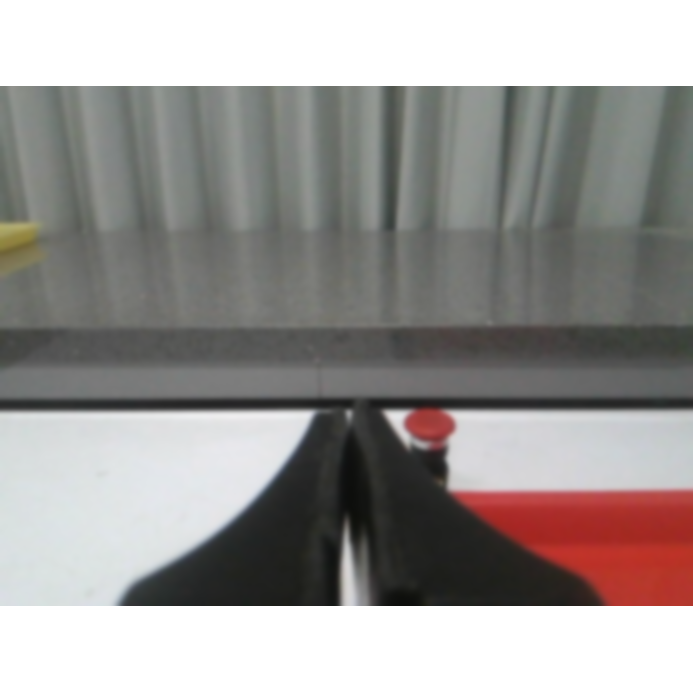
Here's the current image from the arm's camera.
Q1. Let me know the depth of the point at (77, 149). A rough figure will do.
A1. 1116 mm or so.

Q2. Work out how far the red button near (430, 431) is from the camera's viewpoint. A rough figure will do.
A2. Depth: 387 mm.

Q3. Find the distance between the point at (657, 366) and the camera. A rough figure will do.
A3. Maybe 542 mm.

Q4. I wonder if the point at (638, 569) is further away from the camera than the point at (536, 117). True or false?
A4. False

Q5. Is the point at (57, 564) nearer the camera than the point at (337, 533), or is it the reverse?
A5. It looks like the point at (337, 533) is nearer.

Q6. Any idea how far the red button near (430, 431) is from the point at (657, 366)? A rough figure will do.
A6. Straight line: 299 mm.

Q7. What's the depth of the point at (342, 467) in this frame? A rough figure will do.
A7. Somewhere near 102 mm.

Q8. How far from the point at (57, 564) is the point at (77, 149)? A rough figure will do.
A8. Roughly 981 mm in a straight line.

